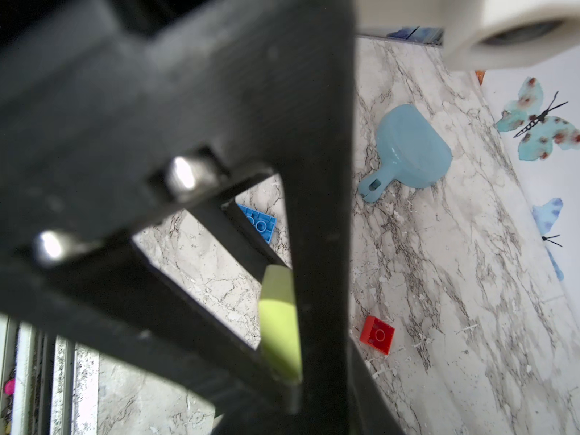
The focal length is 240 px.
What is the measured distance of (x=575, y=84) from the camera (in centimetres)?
37.9

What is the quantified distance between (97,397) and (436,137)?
0.563m

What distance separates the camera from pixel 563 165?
40.2cm

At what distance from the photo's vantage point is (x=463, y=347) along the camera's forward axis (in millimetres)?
344

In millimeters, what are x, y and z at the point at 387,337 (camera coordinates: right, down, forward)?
(124, 142, 305)

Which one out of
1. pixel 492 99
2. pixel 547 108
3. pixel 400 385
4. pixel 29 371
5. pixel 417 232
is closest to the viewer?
pixel 29 371

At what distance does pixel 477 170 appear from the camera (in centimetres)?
44.5

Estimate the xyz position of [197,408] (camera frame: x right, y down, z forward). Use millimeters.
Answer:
(-96, 186, 260)

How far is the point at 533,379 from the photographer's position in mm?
355

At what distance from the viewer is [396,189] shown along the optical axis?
1.287ft

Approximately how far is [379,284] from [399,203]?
5.05 inches

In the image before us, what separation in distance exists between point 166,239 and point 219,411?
269 mm

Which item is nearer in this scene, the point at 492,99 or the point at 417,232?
the point at 417,232

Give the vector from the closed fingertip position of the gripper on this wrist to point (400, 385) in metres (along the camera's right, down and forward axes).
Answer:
(0.138, 0.152, 0.215)

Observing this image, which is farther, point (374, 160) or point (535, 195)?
point (535, 195)

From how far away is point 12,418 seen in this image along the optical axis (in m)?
0.227

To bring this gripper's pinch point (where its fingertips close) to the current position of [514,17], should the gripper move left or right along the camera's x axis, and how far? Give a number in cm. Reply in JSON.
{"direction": "right", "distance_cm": 4.6}

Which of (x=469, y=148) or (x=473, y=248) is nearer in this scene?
(x=473, y=248)

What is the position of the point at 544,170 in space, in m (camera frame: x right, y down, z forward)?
(0.468, -0.080, 0.428)

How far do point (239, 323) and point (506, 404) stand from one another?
39.3 cm

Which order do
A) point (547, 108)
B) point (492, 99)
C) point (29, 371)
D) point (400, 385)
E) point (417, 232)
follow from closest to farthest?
point (29, 371), point (400, 385), point (417, 232), point (547, 108), point (492, 99)

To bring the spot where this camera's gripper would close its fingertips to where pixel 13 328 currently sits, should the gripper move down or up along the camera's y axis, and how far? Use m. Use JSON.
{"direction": "down", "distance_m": 0.049}

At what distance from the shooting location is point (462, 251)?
0.388 metres

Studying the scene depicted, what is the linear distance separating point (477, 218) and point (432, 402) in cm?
28.4

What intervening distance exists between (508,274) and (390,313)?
24.1 cm

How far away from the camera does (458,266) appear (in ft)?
1.243

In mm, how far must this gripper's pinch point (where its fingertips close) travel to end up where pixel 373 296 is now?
270
